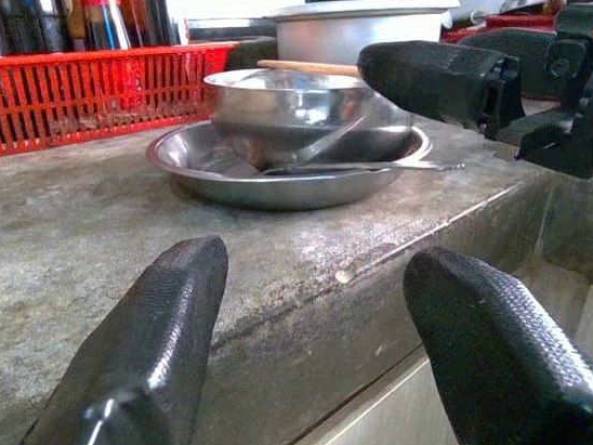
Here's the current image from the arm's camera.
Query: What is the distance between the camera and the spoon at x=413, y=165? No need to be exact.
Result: roughly 25 centimeters
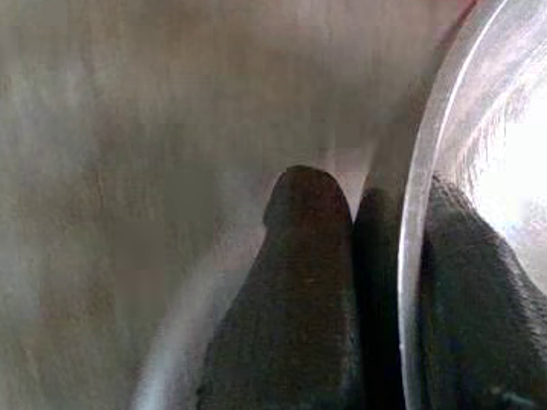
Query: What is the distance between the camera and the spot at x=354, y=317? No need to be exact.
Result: roughly 6 centimeters
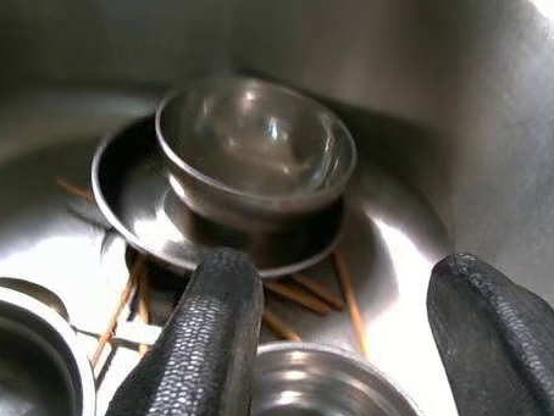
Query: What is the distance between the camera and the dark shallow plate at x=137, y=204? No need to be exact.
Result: roughly 36 centimeters
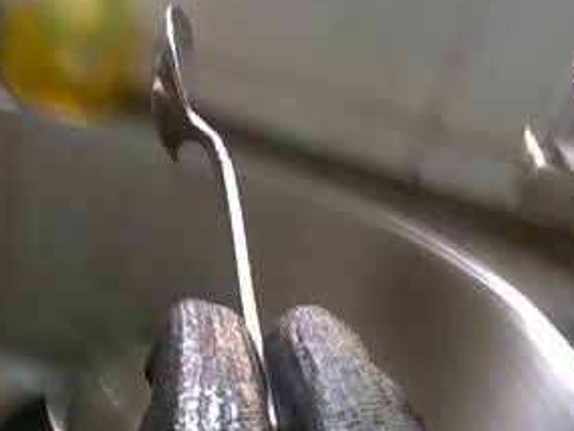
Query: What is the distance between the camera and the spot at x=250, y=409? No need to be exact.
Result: roughly 7 centimeters
